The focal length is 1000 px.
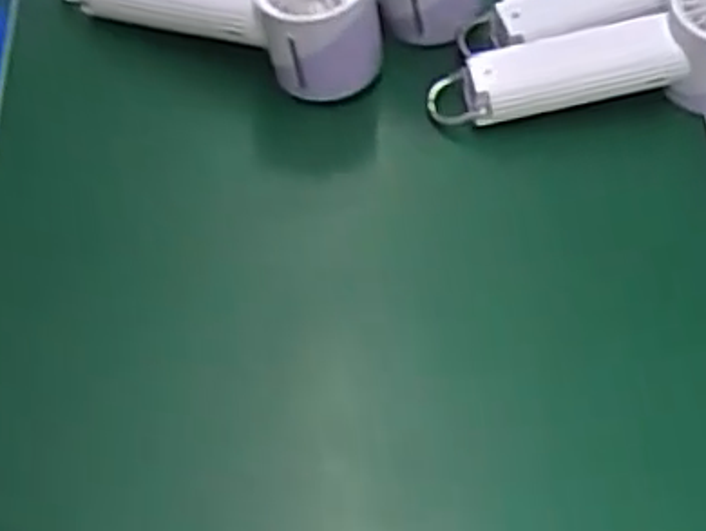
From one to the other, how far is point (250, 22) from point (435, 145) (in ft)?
0.394

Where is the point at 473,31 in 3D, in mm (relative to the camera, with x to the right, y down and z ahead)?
(71, -137, 593)

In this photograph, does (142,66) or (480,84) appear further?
(142,66)

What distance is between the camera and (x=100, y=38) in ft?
2.028

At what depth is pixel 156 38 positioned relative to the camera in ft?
1.958

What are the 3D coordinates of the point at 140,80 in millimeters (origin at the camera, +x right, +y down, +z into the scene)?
(-127, -110, 613)

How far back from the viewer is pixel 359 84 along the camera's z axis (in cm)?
54.9

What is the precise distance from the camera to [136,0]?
0.585 meters

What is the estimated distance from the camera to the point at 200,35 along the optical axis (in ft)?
1.899

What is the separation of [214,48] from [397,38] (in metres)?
0.106

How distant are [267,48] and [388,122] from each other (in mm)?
77

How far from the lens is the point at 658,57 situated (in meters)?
0.549

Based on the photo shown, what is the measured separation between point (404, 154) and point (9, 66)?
260 mm

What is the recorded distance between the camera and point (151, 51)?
23.73 inches

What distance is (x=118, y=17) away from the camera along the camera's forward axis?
1.975ft

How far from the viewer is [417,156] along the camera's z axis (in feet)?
1.855

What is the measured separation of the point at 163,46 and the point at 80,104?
6.8cm

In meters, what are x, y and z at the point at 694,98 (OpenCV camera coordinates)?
(0.191, -0.093, 0.557)

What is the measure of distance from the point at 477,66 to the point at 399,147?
6.2 centimetres
